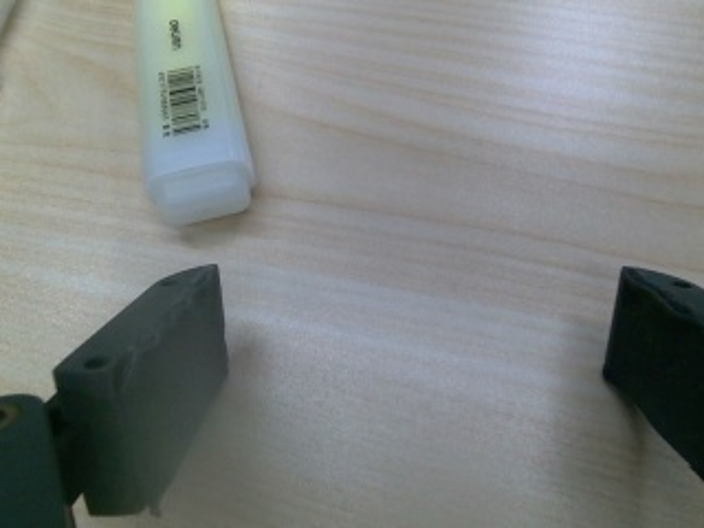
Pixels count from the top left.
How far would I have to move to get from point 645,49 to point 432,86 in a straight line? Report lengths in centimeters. Approximately 7.1 cm.
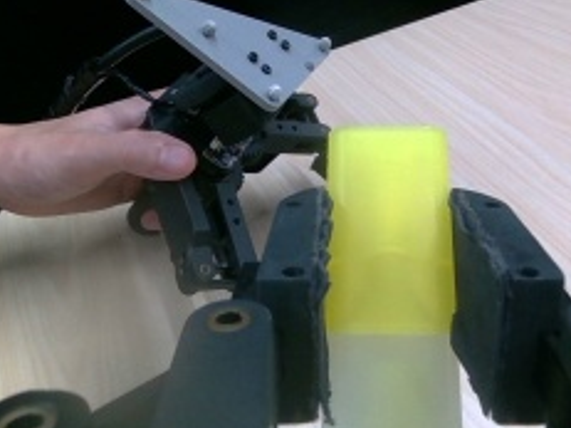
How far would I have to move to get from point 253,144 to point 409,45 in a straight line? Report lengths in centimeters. Approximately 26.5 cm.
